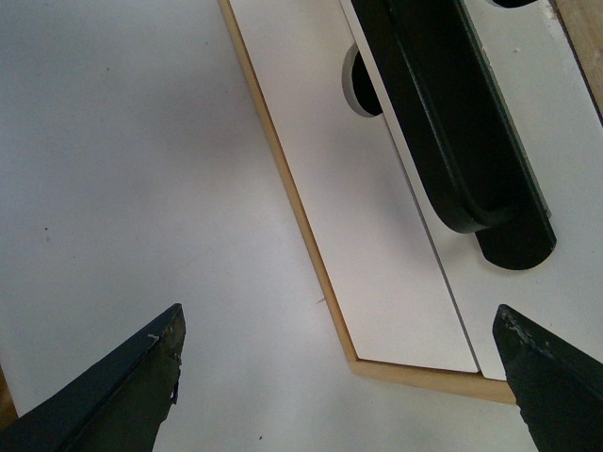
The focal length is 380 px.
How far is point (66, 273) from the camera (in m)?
0.209
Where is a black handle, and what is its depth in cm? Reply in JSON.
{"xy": [462, 137], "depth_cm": 14.1}
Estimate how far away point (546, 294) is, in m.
0.145
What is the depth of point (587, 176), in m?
0.124
